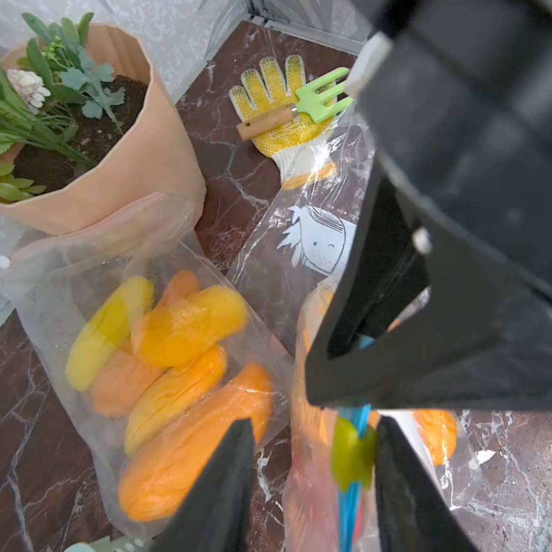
- Does the flower pot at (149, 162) lie on the left-hand or right-hand side of the gripper?
- Left.
- The flower pot — how far ahead of the fingertips along the approach axis? I need it in cm.
- Approximately 26.2 cm.
